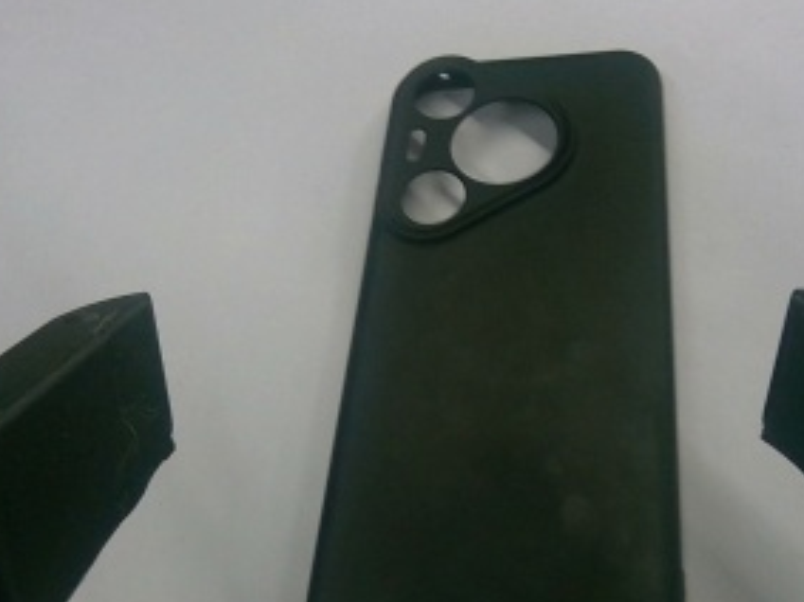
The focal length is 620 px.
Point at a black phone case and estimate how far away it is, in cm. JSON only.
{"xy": [495, 555], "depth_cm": 12.9}
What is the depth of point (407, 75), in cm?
18.7
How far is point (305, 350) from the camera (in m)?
0.169
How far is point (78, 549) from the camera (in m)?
0.070
